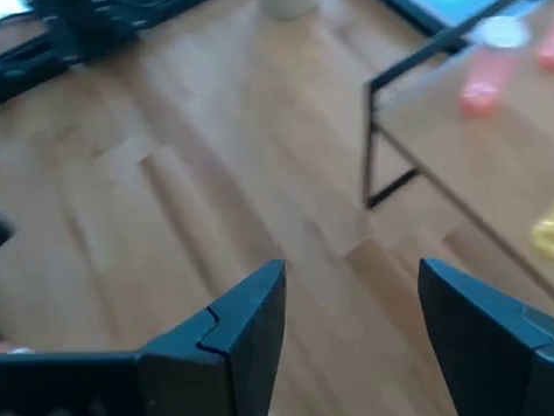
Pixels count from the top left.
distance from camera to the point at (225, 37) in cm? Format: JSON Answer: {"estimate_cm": 56.1}
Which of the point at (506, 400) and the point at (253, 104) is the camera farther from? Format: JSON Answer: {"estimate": "point at (253, 104)"}
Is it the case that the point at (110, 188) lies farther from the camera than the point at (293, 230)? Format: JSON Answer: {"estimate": true}
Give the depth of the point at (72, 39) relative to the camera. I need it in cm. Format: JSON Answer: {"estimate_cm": 56.5}
